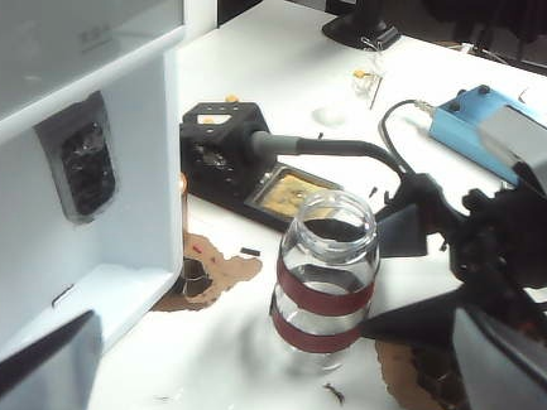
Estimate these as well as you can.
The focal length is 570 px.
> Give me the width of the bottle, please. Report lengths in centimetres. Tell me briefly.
6.0 centimetres
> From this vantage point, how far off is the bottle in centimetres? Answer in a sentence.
It's about 33.9 centimetres away.
